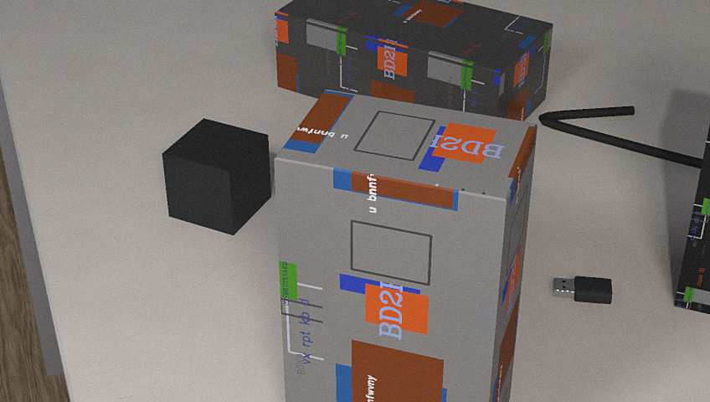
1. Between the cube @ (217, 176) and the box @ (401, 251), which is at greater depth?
The cube.
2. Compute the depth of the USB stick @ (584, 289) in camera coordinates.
666 millimetres.
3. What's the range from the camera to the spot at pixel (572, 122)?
839 millimetres.
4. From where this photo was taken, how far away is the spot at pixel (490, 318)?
495 millimetres.
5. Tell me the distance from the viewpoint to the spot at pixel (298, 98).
869 millimetres.
